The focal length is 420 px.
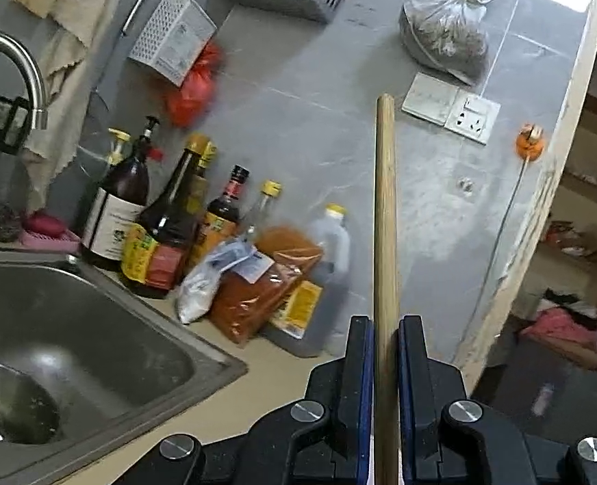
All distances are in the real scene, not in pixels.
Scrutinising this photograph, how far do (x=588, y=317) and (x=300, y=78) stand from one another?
5.337ft

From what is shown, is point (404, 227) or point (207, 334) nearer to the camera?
point (207, 334)

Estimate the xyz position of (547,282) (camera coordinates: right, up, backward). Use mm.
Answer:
(1229, -214, -1829)

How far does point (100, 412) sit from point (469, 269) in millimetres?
644

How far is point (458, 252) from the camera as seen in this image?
0.705 metres

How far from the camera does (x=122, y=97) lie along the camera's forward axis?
70.6 cm

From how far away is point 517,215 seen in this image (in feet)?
2.231

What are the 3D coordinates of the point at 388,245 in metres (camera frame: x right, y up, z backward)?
(0.030, -0.001, -0.139)

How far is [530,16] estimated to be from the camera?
674 millimetres

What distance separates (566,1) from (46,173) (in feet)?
3.392

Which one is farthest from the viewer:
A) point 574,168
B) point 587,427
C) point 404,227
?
point 574,168

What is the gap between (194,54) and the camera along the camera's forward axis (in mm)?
731

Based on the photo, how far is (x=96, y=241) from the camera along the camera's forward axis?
2.121ft

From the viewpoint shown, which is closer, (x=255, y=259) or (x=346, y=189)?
(x=255, y=259)

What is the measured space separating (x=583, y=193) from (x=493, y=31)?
1.557 metres

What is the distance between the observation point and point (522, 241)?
2.231ft

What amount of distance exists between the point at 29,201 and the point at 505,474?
2.264 feet

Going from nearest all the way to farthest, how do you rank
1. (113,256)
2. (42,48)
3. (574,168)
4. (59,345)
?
(42,48) → (59,345) → (113,256) → (574,168)

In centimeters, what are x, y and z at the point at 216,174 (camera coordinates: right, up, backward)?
(-17.0, 13.4, -83.8)

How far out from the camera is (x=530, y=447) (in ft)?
0.223

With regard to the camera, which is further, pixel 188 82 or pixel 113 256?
pixel 188 82

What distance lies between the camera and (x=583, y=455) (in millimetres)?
56

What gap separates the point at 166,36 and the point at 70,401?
23.36 inches
